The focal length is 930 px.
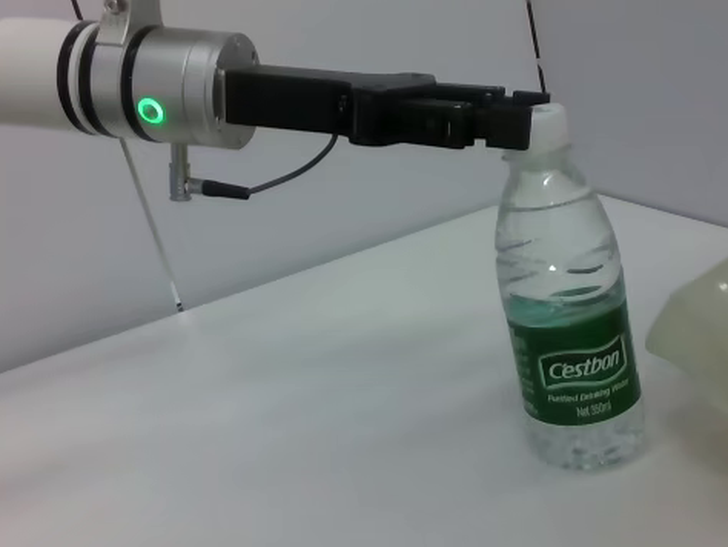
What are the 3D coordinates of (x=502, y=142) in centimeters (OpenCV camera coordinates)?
(6.3, -6.0, 42.0)

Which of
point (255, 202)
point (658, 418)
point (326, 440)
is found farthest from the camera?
point (255, 202)

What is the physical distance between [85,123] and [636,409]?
311 mm

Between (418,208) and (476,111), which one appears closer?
(476,111)

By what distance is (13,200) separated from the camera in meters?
0.81

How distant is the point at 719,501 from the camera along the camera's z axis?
416 millimetres

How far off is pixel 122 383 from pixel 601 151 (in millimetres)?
478

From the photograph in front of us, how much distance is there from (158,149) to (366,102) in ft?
1.48

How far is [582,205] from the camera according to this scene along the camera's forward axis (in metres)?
0.43

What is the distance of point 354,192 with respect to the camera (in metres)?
0.91

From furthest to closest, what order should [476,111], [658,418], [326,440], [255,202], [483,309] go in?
1. [255,202]
2. [483,309]
3. [326,440]
4. [658,418]
5. [476,111]

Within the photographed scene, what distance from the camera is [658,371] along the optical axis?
0.54 meters

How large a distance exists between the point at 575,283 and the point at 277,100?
166 mm

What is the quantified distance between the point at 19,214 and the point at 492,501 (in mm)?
531

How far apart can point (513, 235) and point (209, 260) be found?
49.4cm

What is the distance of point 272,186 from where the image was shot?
877mm

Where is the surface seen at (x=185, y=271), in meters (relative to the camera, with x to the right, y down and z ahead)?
(-0.166, -0.002, 0.877)

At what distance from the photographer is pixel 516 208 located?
17.04 inches

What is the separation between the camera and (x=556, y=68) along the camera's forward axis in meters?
0.90

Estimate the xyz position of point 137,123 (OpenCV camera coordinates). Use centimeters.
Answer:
(-11.2, -7.4, 47.0)

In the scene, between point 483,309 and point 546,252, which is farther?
point 483,309

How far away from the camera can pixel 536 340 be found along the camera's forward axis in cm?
44.0

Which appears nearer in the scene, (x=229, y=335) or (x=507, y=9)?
(x=229, y=335)
